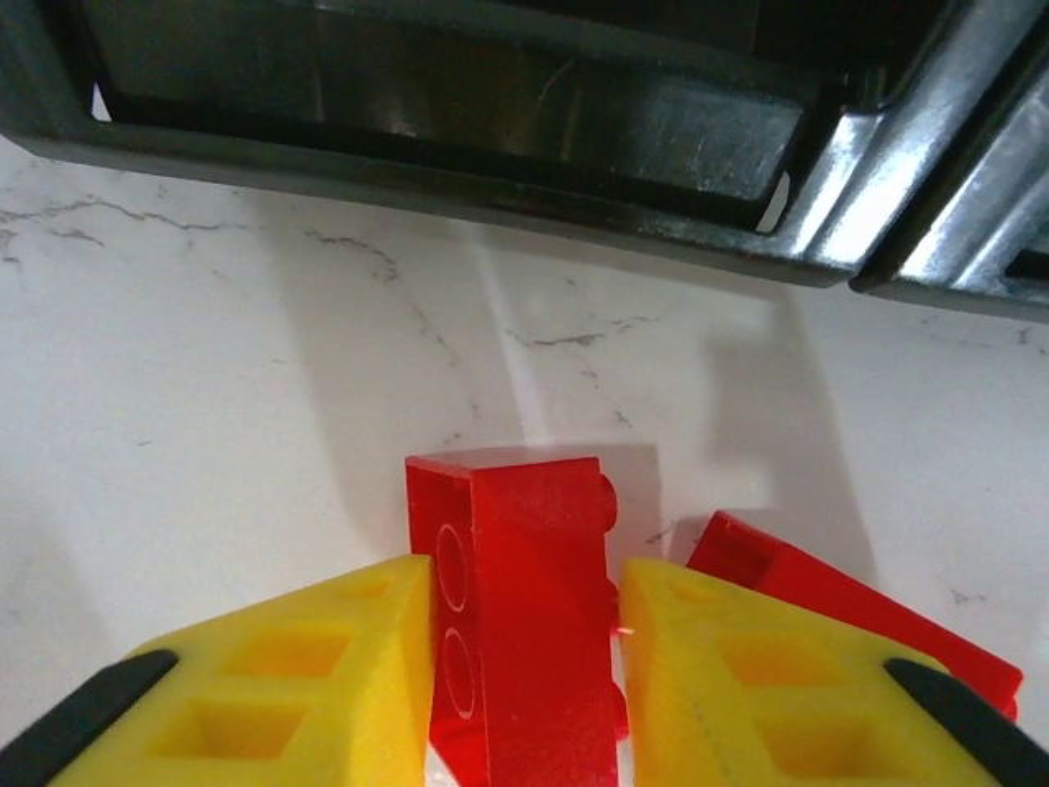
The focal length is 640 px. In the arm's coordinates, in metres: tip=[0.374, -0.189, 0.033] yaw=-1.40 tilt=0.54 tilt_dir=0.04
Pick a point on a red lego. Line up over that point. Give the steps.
Red lego: at (517, 541)
Going straight down, the gripper lands at: (528, 590)
Error right in the image ~ -0.002 m
Error up in the image ~ 0.010 m
Image right, in the arm's axes = (cos(yaw), sin(yaw)) = (cos(-1.40), sin(-1.40)) = (0.170, -0.985)
Image up, in the arm's axes = (-sin(yaw), cos(yaw)) = (0.985, 0.170)
Move = error right * image right + error up * image up = -0.002 * (0.170, -0.985) + 0.010 * (0.985, 0.170) = (0.010, 0.004) m
Target = tip + move = (0.374, -0.189) + (0.010, 0.004) = (0.384, -0.185) m
Length of the move = sqrt(0.010**2 + 0.004**2) = 0.011 m
Lined up before moving (within 0.02 m)? 0.011 < 0.02, so yes
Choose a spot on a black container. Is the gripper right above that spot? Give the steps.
Black container: at (494, 115)
Going straight down, the gripper lands at: (528, 590)
Error right in the image ~ -0.006 m
Error up in the image ~ 0.064 m
Image right, in the arm's axes = (cos(yaw), sin(yaw)) = (cos(-1.40), sin(-1.40)) = (0.170, -0.985)
Image up, in the arm's axes = (-sin(yaw), cos(yaw)) = (0.985, 0.170)
Move = error right * image right + error up * image up = -0.006 * (0.170, -0.985) + 0.064 * (0.985, 0.170) = (0.062, 0.017) m
Target = tip + move = (0.374, -0.189) + (0.062, 0.017) = (0.436, -0.172) m
Length of the move = sqrt(0.062**2 + 0.017**2) = 0.064 m
Lined up (within 0.02 m)? 0.064 >= 0.02, so no
